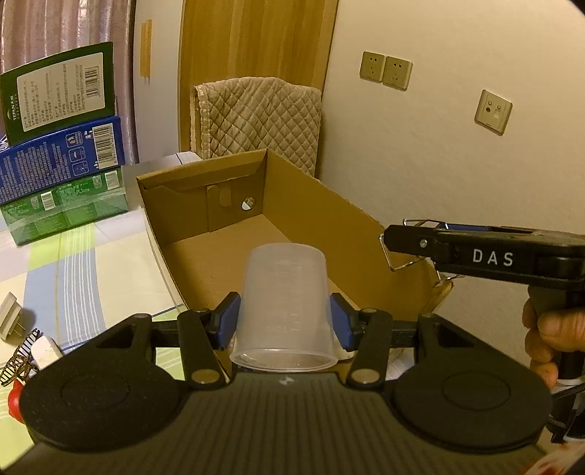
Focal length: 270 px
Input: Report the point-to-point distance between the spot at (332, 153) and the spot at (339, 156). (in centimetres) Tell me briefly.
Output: Approximately 3.0 cm.
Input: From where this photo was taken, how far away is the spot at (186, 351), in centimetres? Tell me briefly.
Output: I'd estimate 7.0 cm.
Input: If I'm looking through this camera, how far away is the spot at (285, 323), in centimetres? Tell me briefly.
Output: The spot at (285, 323) sits about 11.9 cm away.
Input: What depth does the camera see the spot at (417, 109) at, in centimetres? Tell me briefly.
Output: The depth is 63.0 cm.
